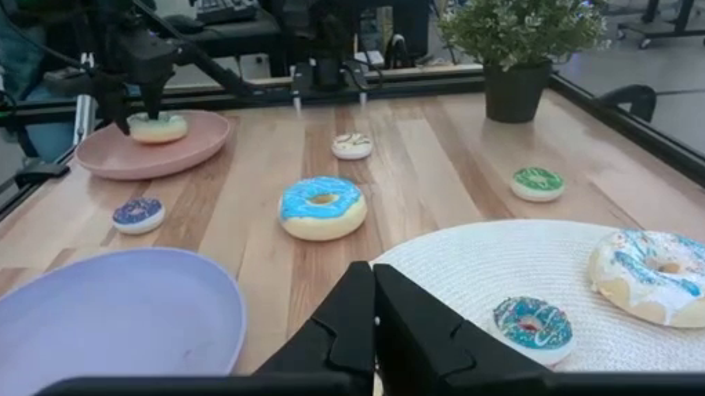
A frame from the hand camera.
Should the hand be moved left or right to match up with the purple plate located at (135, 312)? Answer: Left, no doubt.
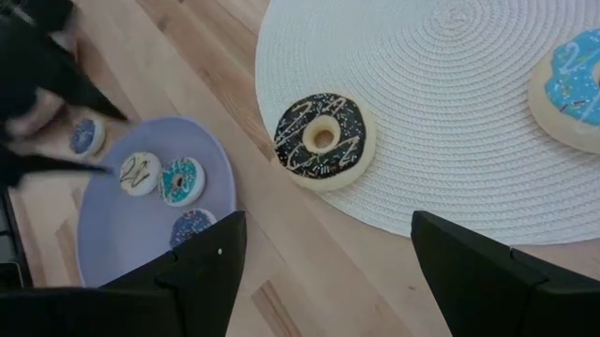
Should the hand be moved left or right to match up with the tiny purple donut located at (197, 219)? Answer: Left, no doubt.
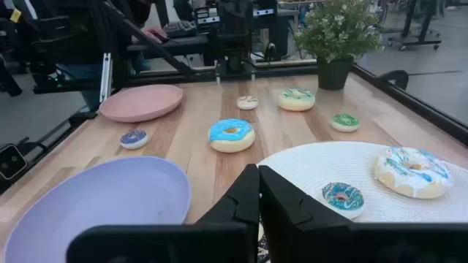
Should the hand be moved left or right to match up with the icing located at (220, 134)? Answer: Left, no doubt.
